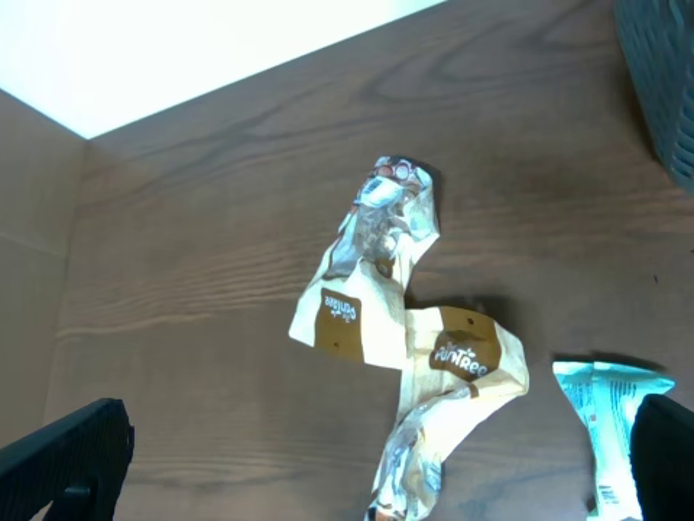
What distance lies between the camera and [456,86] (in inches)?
21.12

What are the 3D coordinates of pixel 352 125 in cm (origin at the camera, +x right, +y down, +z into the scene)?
(0.7, -16.7, 58.2)

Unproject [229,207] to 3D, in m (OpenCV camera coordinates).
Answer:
(-0.156, -0.070, 0.627)

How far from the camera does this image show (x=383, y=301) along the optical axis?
0.441 metres

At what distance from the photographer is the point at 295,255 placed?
561mm

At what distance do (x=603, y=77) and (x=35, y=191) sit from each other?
2.558 ft

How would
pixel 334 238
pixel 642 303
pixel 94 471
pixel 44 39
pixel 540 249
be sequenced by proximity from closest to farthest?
pixel 94 471
pixel 642 303
pixel 540 249
pixel 334 238
pixel 44 39

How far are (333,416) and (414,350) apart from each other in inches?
4.43

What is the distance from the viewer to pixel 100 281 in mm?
693

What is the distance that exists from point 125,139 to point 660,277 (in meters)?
0.762

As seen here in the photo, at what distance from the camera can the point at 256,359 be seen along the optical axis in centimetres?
54.1

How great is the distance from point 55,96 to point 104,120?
0.077 meters

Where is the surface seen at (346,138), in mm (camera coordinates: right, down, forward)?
(-1, -151, 580)

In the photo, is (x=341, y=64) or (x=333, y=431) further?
(x=341, y=64)

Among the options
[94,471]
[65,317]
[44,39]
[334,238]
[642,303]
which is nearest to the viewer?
[94,471]

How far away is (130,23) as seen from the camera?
0.600 meters

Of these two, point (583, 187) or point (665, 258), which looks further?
point (583, 187)

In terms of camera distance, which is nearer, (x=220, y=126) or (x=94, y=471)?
(x=94, y=471)

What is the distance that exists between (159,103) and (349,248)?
0.444 metres

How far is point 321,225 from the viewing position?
55.7cm

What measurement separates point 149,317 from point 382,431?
356 mm

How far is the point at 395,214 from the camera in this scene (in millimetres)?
470

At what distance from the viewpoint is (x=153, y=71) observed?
0.677 meters
